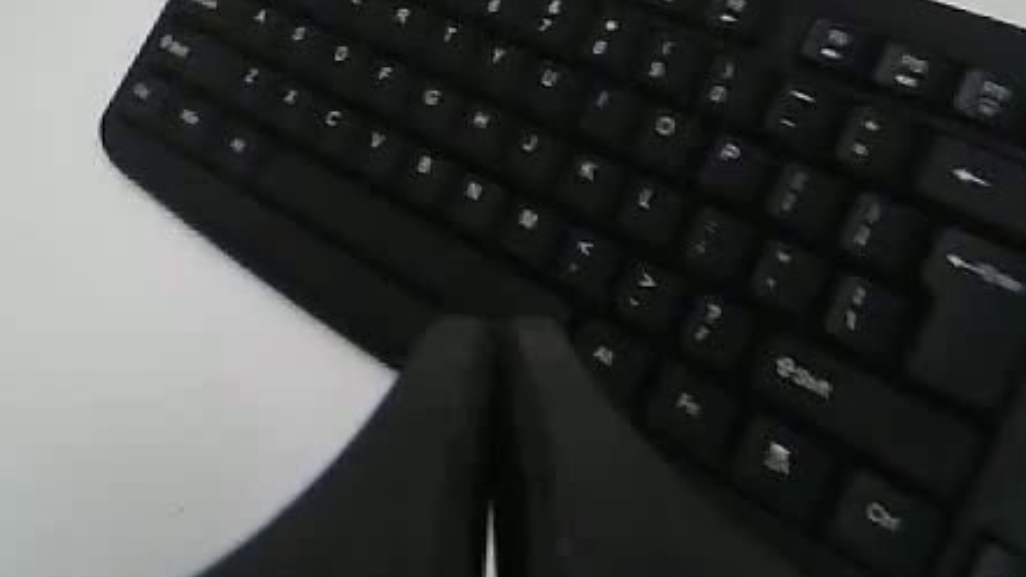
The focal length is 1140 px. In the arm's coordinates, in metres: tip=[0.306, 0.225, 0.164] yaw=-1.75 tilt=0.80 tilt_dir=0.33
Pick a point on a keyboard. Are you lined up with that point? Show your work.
Keyboard: pixel (878, 243)
Going straight down, the gripper lands at: (791, 498)
Offset right in the picture ≈ 0.024 m
Offset up in the picture ≈ 0.057 m
Picture right, in the arm's axes = (cos(yaw), sin(yaw)) = (cos(-1.75), sin(-1.75)) = (-0.178, -0.984)
Picture up, in the arm's axes = (-sin(yaw), cos(yaw)) = (0.984, -0.178)
Move = offset right × picture right + offset up × picture up = 0.024 × (-0.178, -0.984) + 0.057 × (0.984, -0.178) = (0.052, -0.034) m
Goal = tip + move = (0.306, 0.225) + (0.052, -0.034) = (0.358, 0.191) m
Length of the move = √(0.052² + (-0.034)²) = 0.062 m
Lined up (within 0.02 m)? 0.062 ≥ 0.02, so no
